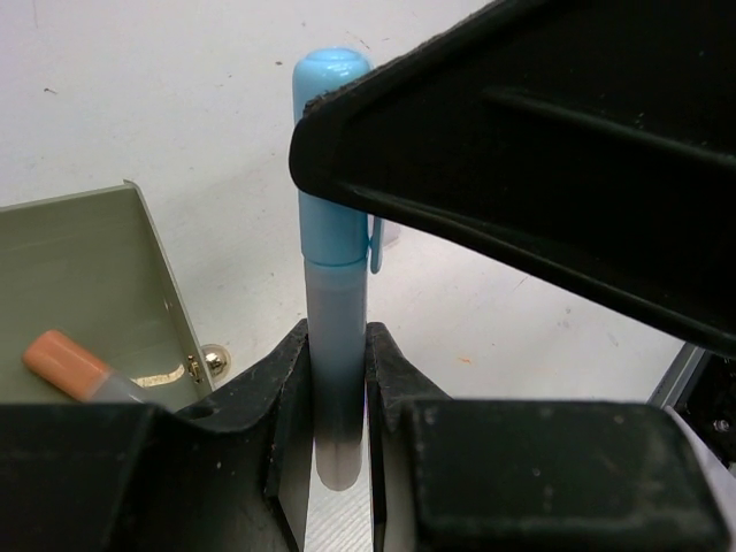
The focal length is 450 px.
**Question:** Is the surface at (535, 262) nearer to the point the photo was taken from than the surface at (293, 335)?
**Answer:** Yep.

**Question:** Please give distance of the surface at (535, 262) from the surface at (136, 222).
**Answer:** 24.9 centimetres.

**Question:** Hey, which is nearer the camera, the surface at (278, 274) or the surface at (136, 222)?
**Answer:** The surface at (136, 222).

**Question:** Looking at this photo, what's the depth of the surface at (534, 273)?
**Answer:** 7.6 centimetres.

